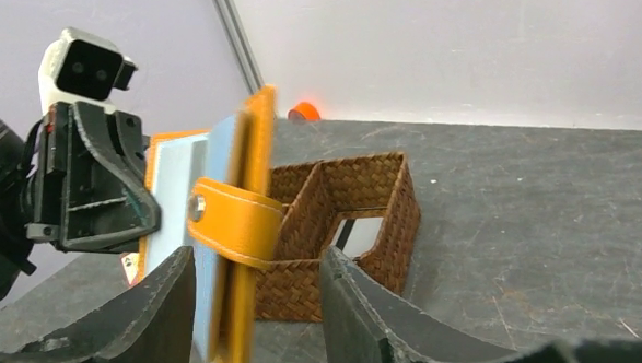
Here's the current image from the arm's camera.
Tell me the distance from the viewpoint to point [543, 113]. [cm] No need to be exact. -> 68 centimetres
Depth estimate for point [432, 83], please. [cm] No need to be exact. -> 76 centimetres
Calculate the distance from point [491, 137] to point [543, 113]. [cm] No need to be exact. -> 8 centimetres
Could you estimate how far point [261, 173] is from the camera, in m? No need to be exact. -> 0.16 metres
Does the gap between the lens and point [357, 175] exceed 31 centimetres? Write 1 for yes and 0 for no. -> 1
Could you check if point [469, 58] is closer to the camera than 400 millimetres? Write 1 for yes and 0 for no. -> 0
